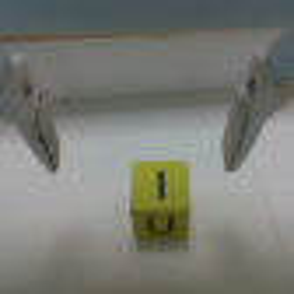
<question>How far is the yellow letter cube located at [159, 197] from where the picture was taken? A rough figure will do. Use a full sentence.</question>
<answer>Judging by eye, the yellow letter cube located at [159, 197] is 9in from the camera.</answer>
